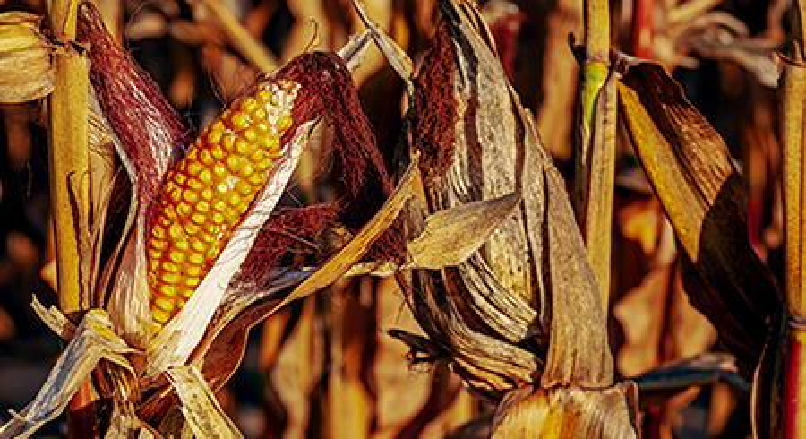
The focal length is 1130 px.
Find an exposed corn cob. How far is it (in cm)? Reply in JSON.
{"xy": [214, 194], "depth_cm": 64.1}
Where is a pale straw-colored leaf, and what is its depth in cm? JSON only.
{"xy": [222, 269], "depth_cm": 66.8}
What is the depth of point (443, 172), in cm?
77.1
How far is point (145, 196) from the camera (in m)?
0.647
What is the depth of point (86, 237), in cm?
62.8
